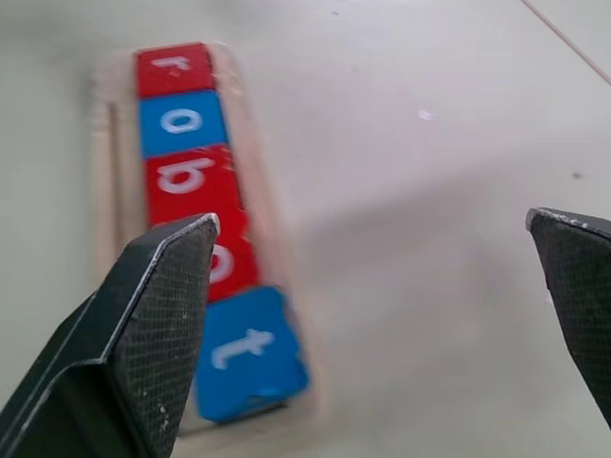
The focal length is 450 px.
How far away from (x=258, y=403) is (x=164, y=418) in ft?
0.187

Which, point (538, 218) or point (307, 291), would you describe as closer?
point (538, 218)

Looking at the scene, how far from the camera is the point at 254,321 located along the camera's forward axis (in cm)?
13.3

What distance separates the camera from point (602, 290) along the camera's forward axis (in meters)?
0.073

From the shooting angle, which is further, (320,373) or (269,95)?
(269,95)

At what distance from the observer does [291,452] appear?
124 millimetres

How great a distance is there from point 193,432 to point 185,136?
0.104m

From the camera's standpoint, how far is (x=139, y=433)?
0.064 m

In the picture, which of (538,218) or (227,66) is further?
(227,66)

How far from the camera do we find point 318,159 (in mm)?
184

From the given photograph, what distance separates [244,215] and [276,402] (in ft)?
0.201

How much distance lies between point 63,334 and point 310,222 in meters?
0.112

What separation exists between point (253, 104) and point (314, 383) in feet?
0.403

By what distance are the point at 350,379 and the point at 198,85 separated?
13.1 centimetres

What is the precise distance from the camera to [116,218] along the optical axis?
16.1 centimetres

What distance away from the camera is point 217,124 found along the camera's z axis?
179mm

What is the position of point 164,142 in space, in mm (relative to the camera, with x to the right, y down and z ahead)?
(-54, -33, 173)

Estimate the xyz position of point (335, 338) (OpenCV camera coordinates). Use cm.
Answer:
(1.0, 3.4, 14.3)

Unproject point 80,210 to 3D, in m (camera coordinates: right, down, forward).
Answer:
(-0.081, -0.007, 0.165)

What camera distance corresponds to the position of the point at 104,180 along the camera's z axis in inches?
6.64

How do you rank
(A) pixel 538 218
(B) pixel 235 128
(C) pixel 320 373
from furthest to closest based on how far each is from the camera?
(B) pixel 235 128 > (C) pixel 320 373 > (A) pixel 538 218

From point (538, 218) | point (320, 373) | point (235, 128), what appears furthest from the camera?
point (235, 128)

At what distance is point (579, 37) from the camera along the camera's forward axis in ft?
0.748
